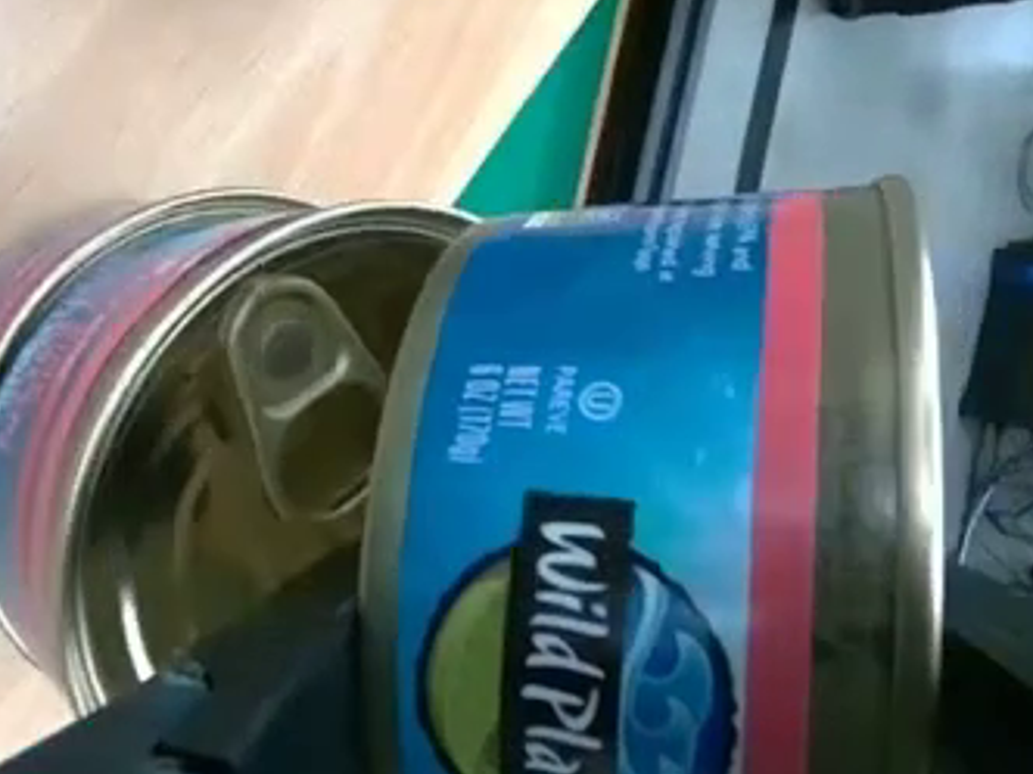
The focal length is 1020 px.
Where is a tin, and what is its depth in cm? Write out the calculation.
Position in the image: (651, 579)
Endpoints: (362, 575), (938, 575)
Apparent size = 938 − 362 = 576 px
Real size ≈ 4.6 cm
Distance = focal length × real size ÷ apparent size = 1020 × 4.6 ÷ 576 = 8.1 cm
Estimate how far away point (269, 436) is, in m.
0.122
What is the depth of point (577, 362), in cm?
8.8
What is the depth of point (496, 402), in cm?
8.9
